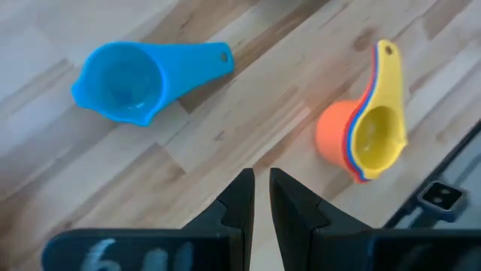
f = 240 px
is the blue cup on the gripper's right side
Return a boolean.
false
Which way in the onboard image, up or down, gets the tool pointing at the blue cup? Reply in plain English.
Going by the hand-eye camera, the hand must shift toward the blue cup up.
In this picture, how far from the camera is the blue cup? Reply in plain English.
The z-distance from the camera to the blue cup is 210 mm.
